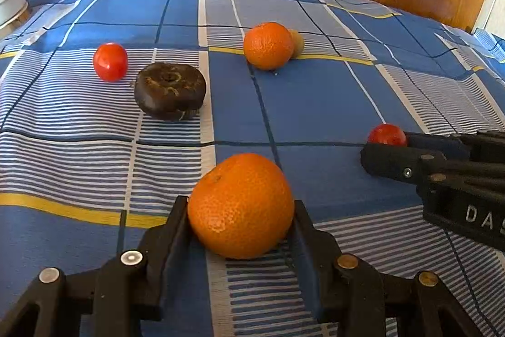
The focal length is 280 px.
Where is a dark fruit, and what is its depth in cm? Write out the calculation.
Location: (170, 92)
Edges: (134, 89), (205, 94)
Size in pixels = √((205 - 134)² + (94 - 89)²) = 71 px
True size ≈ 4.1 cm
Depth = focal length · true size / size in pixels = 280 · 4.1 / 71 = 16.2 cm
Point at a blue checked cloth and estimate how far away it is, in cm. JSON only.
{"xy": [56, 151], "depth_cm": 13.2}
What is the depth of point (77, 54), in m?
0.203
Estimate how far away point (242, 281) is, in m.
0.100
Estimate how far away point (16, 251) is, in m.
0.087
